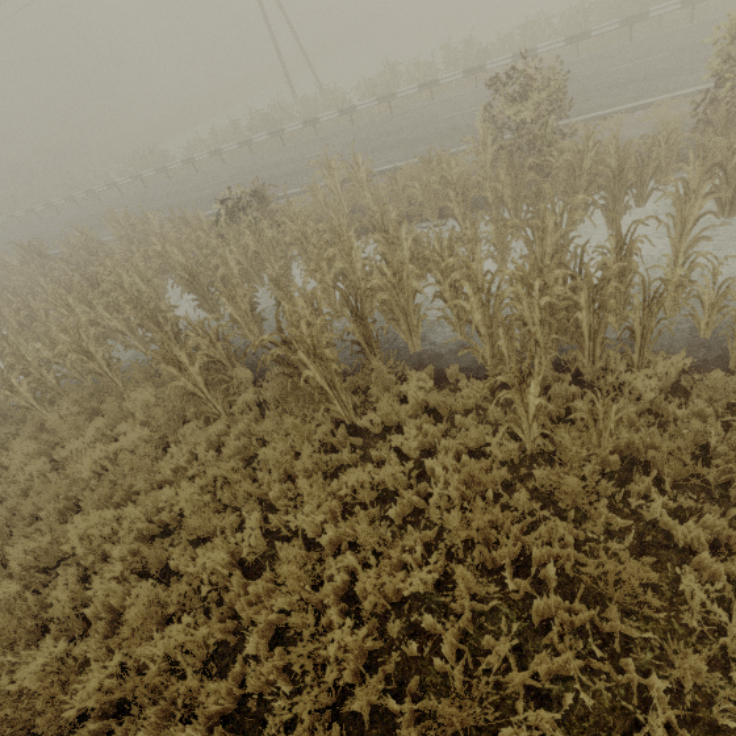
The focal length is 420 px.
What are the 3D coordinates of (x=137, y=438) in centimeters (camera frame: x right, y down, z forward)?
(-428, 132, 797)

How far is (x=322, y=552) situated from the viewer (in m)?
5.22

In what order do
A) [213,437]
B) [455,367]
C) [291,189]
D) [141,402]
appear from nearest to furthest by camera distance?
[455,367], [213,437], [141,402], [291,189]

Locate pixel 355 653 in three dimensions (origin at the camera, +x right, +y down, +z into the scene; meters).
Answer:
(-0.12, 2.82, 4.13)

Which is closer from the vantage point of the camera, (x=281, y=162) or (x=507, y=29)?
(x=281, y=162)

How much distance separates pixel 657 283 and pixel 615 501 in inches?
171

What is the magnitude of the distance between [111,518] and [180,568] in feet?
5.24

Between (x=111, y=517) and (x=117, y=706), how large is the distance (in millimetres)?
2395

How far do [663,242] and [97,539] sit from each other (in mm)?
10759

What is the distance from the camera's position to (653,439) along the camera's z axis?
4621mm

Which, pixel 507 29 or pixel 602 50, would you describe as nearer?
pixel 602 50

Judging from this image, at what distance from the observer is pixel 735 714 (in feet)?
10.3

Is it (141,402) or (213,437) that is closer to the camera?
(213,437)

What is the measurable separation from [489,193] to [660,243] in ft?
11.5

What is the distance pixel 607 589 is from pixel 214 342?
6.70 m

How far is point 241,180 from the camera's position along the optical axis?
19021 mm

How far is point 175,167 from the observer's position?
24609 mm

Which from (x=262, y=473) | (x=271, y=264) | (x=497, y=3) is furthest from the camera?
(x=497, y=3)

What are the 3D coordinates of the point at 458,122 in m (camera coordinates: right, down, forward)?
(3.25, -8.78, 15.08)

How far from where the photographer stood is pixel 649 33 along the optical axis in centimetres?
1662
